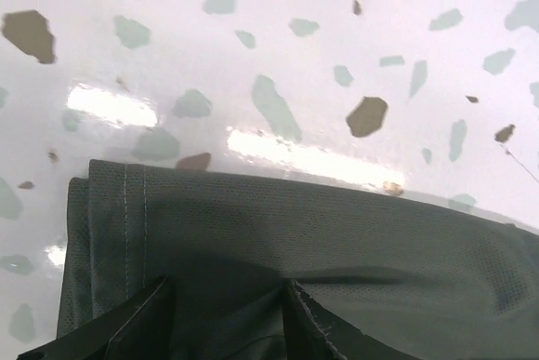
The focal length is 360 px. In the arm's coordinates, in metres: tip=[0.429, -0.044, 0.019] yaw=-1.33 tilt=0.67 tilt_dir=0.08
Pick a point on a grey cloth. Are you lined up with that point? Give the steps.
Grey cloth: at (437, 281)
Where the gripper would land if lowered vertically: (226, 280)
Error right in the image ~ 0.102 m
Error up in the image ~ -0.005 m
Image right, in the arm's axes = (cos(yaw), sin(yaw)) = (cos(-1.33), sin(-1.33)) = (0.238, -0.971)
Image up, in the arm's axes = (-sin(yaw), cos(yaw)) = (0.971, 0.238)
Move = error right * image right + error up * image up = 0.102 * (0.238, -0.971) + (-0.005) * (0.971, 0.238) = (0.019, -0.100) m
Target = tip + move = (0.429, -0.044) + (0.019, -0.100) = (0.448, -0.144) m
Distance to move = sqrt(0.019**2 + (-0.100)**2) = 0.102 m
Lined up (within 0.02 m)? 0.102 >= 0.02, so no
